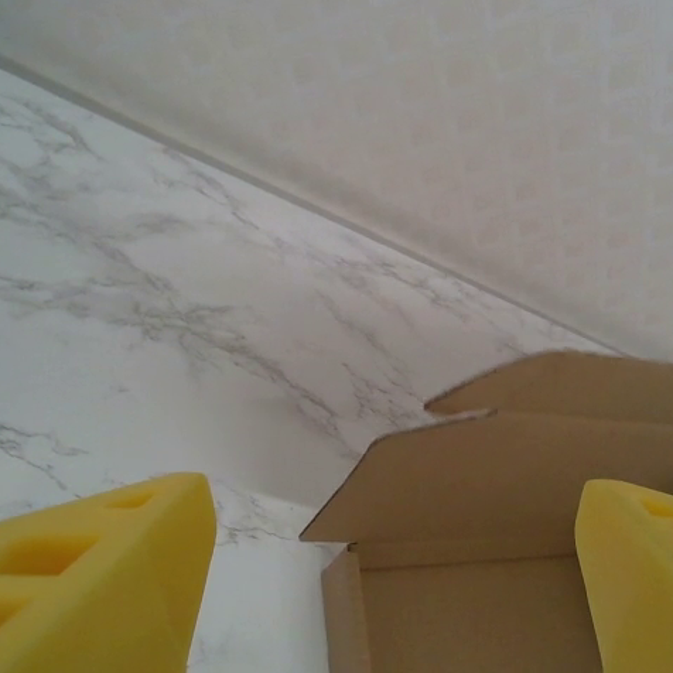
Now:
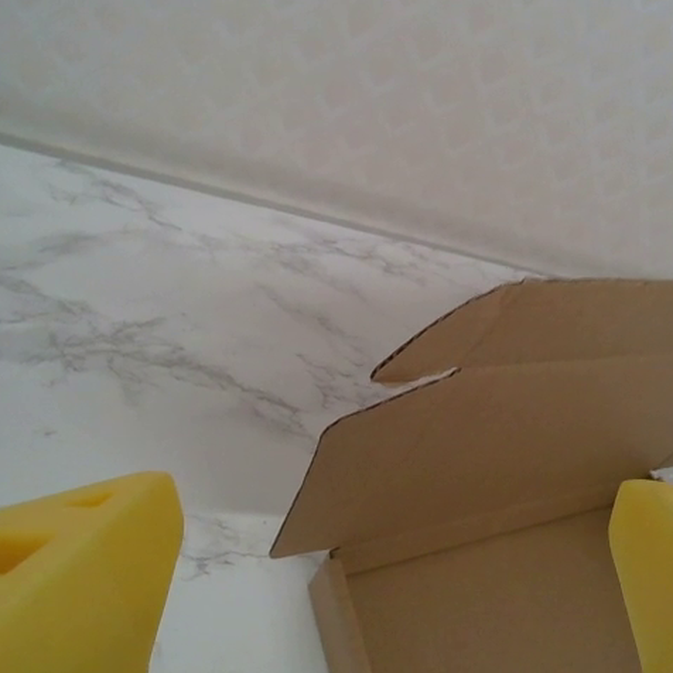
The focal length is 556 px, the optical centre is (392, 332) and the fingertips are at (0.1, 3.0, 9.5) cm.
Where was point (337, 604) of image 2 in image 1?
[347, 593]
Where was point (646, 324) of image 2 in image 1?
[672, 401]
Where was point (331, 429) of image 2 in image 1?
[379, 442]
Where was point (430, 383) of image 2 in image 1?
[470, 419]
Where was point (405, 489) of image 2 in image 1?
[431, 503]
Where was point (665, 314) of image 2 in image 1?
out of view
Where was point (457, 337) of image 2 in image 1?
[501, 385]
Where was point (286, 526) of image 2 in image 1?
[318, 517]
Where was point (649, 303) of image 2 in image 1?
out of view
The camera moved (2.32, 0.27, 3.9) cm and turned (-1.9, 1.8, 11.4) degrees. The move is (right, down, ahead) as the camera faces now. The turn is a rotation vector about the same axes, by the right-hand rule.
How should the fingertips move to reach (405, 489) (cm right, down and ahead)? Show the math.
Match in image 1: (431, 503)
Lens distortion: small
Without the rotation = (431, 503) rotated by (1.9, -1.8, -11.4) degrees = (444, 474)
Parallax in x = 444 - 405 = 39 px
Pixels from centre = 444 - 392 = 52 px
Depth = (focal length * move right - pixels from centre * move ahead) / parallax = (556 * 2.32 - 52 * 3.9) / 39 = (1289.92 - 202.8) / 39 = 1087.12 / 39 = 27.9 cm
Right of the camera = (x - centre x) * depth / focal length = (405 - 392) * 27.9 / 556 = 0.7 cm
Down from the camera = (y - centre y) * depth / focal length = (489 - 332) * 27.9 / 556 = 7.9 cm
Offset = (right, down, depth) - fingertips = (0.7, 7.9, 27.9) - (0.1, 3.0, 9.5) = (0.6, 4.9, 18.4) cm
Between the fingers? no
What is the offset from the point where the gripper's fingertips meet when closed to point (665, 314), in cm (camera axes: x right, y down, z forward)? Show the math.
Match in image 1: out of view, so can't triangulate
Estimated depth ≈ 22.0 cm
Right of the camera = (x - centre x) * depth / focal length = (665 - 392) * 22.0 / 556 = 10.8 cm
Down from the camera = (y - centre y) * depth / focal length = (314 - 332) * 22.0 / 556 = -0.7 cm
Offset = (right, down, depth) - fingertips = (10.8, -0.7, 22.0) - (0.1, 3.0, 9.5) = (10.7, -3.7, 12.5) cm
Between the fingers? no
